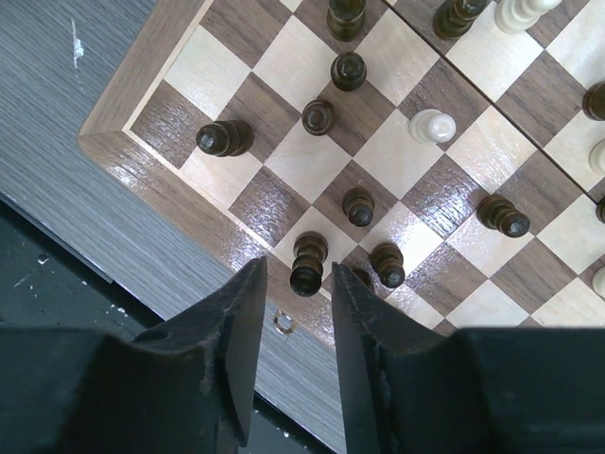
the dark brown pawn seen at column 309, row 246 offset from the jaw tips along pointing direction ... 2.1 centimeters
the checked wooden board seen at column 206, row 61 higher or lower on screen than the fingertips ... Higher
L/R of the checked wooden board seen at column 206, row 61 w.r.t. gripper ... Left
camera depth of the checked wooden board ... 16.8 centimeters
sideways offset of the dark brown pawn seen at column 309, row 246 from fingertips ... Right: 0.5 centimeters
